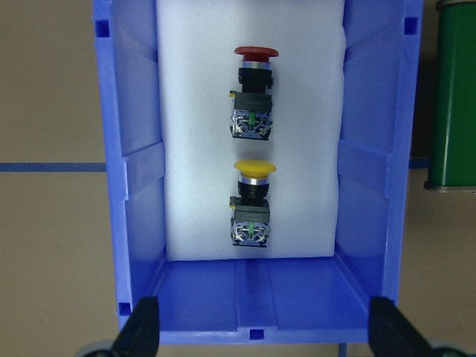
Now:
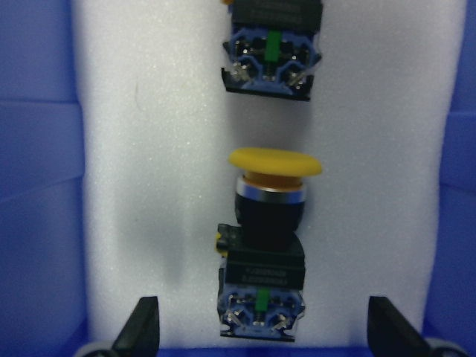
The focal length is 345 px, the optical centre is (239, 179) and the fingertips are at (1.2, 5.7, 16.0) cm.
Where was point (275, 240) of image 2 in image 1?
[256, 201]
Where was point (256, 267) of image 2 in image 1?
[247, 213]
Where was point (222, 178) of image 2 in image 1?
[231, 174]
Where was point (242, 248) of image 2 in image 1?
[241, 205]
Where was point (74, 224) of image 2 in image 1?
[161, 198]
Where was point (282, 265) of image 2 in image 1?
[259, 212]
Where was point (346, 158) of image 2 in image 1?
[291, 163]
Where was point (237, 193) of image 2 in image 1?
[238, 181]
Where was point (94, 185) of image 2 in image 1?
[170, 179]
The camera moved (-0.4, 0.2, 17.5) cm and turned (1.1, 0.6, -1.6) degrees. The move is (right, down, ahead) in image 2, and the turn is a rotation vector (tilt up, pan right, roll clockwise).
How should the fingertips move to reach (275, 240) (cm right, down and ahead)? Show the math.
Same point in image 1: (256, 201)
Lens distortion: small
With the camera's turn undone = (256, 201) rotated by (-1.1, -0.6, 1.6) degrees = (252, 208)
Disparity in y = 208 - 240 = -32 px
Pixels from centre = 208 - 179 = 29 px
Depth = (focal length * move down - pixels from centre * move ahead) / disparity = (345 * 0.2 - 29 * 17.5) / (-32) = (69 - 507.5) / (-32) = -438.5 / (-32) = 13.7 cm
Right of the camera = (x - centre x) * depth / focal length = (275 - 239) * 13.7 / 345 = 1.4 cm
Down from the camera = (y - centre y) * depth / focal length = (240 - 179) * 13.7 / 345 = 2.4 cm
From the fingertips = (right, down, depth) - fingertips = (1.4, 2.4, 13.7) - (1.2, 5.7, 16.0) = (0.2, -3.3, -2.3) cm
Is that point where the fingertips would close? no
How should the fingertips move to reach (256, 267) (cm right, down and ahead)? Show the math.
Same point in image 1: (247, 213)
Lens distortion: small
With the camera's turn undone = (247, 213) rotated by (-1.1, -0.6, 1.6) degrees = (242, 220)
Disparity in y = 220 - 267 = -47 px
Pixels from centre = 220 - 179 = 41 px
Depth = (focal length * move down - pixels from centre * move ahead) / disparity = (345 * 0.2 - 41 * 17.5) / (-47) = (69 - 717.5) / (-47) = -648.5 / (-47) = 13.8 cm
Right of the camera = (x - centre x) * depth / focal length = (256 - 239) * 13.8 / 345 = 0.7 cm
Down from the camera = (y - centre y) * depth / focal length = (267 - 179) * 13.8 / 345 = 3.5 cm
From the fingertips = (right, down, depth) - fingertips = (0.7, 3.5, 13.8) - (1.2, 5.7, 16.0) = (-0.5, -2.2, -2.2) cm
Is that point where the fingertips would close? no
